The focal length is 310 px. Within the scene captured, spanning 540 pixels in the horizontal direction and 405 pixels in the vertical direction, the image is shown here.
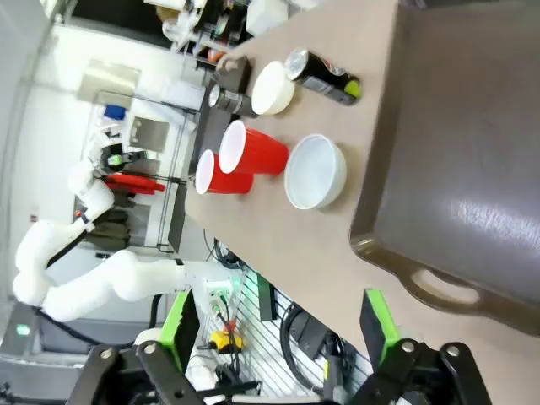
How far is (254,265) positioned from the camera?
0.632m

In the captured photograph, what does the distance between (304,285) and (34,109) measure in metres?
4.271

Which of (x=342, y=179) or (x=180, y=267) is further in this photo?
(x=180, y=267)

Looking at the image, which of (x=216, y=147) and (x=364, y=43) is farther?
(x=216, y=147)

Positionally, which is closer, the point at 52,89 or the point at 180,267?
the point at 180,267

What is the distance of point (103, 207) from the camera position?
2.934 feet

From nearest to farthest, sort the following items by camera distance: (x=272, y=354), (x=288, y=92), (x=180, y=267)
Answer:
1. (x=288, y=92)
2. (x=272, y=354)
3. (x=180, y=267)

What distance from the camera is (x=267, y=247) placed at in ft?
1.966

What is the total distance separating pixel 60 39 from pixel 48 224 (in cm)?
371.3

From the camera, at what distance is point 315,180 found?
0.474 metres

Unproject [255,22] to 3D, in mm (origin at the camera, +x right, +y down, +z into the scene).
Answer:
(-165, -1619, 2306)

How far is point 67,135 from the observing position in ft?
10.649

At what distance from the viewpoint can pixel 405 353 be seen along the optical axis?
8.5cm

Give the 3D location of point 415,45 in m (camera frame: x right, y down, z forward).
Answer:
(0.194, -0.225, 0.348)

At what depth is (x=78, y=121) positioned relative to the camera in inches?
128.54

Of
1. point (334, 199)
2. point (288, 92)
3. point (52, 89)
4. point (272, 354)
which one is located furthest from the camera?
point (52, 89)

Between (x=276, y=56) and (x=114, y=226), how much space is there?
364.0cm

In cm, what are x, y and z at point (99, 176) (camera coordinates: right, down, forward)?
(-55.6, -10.4, 86.5)

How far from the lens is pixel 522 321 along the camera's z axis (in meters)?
0.195

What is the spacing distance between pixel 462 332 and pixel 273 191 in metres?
0.431

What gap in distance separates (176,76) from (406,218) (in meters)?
4.025

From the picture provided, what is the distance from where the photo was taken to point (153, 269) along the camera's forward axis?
90.6cm

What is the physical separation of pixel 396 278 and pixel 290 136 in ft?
1.179
